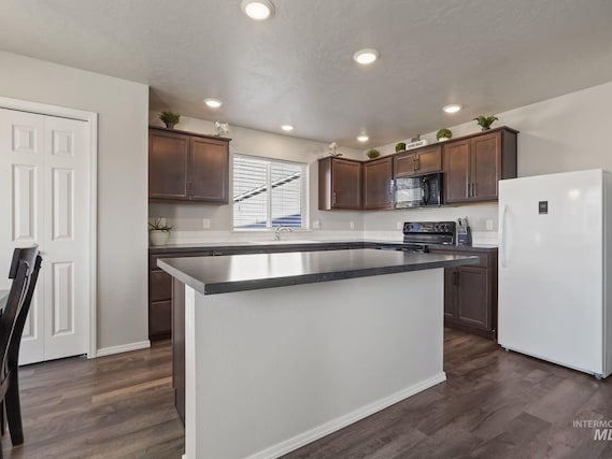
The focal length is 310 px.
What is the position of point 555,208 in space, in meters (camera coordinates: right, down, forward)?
(2.06, -0.18, 2.59)

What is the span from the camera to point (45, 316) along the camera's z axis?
2677 millimetres

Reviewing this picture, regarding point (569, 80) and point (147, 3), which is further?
point (569, 80)

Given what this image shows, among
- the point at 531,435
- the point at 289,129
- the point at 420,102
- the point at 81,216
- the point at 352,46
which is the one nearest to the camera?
the point at 531,435

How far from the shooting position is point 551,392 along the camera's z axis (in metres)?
2.18

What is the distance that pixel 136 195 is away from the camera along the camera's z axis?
299 centimetres

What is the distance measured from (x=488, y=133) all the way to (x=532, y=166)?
60 centimetres

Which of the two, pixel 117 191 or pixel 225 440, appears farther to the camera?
pixel 117 191

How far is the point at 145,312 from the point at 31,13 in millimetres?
2426

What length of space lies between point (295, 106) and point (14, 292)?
118 inches

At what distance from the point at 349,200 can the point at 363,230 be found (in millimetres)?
825

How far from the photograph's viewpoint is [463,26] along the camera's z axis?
2.09m

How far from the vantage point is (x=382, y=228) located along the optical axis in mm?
5263

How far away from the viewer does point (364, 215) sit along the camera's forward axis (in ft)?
18.4

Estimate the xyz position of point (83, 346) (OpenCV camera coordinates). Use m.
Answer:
(-1.99, 1.05, 2.81)

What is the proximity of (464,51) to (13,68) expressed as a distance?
354 cm

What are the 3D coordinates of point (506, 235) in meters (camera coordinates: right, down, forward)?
(1.88, 0.06, 2.94)

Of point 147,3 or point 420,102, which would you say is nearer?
point 147,3

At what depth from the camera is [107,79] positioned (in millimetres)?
2846

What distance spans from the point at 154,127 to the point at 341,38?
2.17 metres

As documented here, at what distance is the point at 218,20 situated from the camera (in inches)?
80.9

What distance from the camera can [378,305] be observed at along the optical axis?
1.98 metres

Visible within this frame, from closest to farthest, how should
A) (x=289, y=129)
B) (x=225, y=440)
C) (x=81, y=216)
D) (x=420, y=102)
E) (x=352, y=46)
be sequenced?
1. (x=225, y=440)
2. (x=352, y=46)
3. (x=81, y=216)
4. (x=420, y=102)
5. (x=289, y=129)
